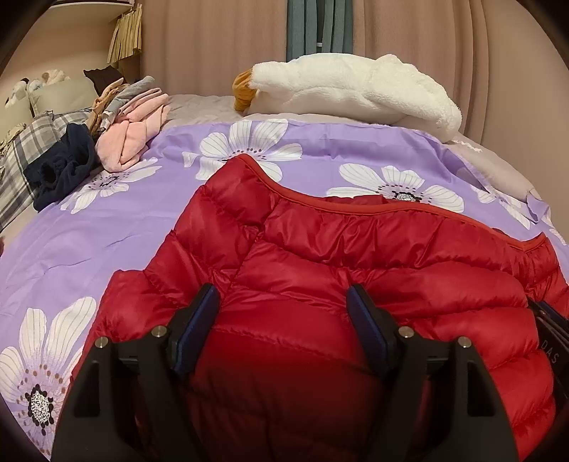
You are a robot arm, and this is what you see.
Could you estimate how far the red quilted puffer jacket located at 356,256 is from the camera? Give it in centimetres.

12.0 cm

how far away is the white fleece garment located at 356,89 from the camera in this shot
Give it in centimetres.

35.9 cm

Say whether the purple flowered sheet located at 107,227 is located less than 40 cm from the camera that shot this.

Yes

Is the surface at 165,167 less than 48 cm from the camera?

Yes

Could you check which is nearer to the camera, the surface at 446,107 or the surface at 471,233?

The surface at 471,233

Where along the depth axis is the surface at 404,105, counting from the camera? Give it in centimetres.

33.5 cm

